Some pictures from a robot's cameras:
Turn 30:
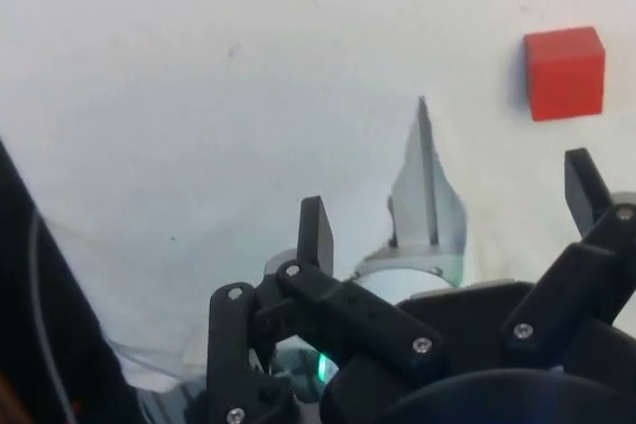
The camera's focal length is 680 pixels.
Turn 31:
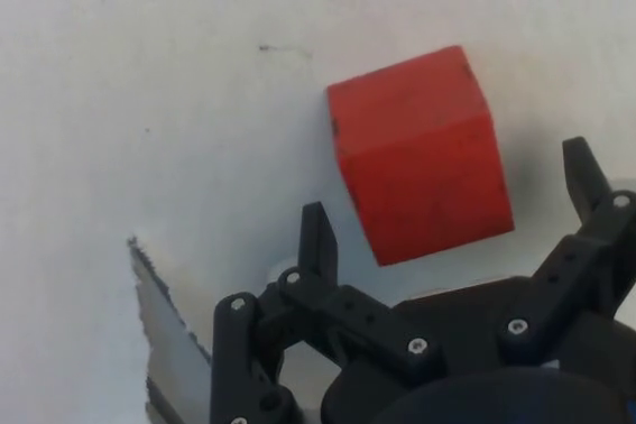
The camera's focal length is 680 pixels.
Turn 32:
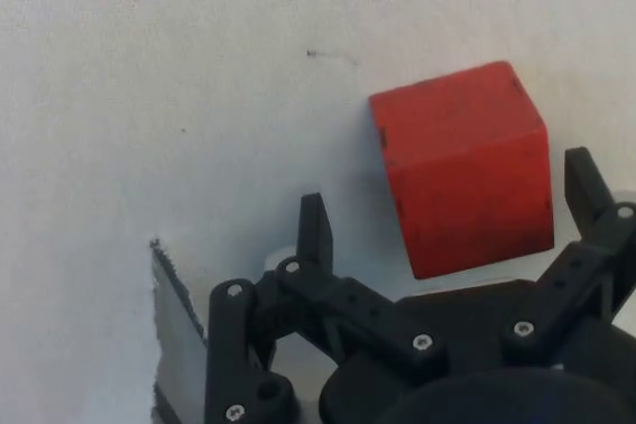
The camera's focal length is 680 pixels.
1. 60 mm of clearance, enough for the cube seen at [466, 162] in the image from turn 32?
Yep.
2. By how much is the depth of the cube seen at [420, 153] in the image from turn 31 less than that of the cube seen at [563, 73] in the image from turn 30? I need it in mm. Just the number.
275
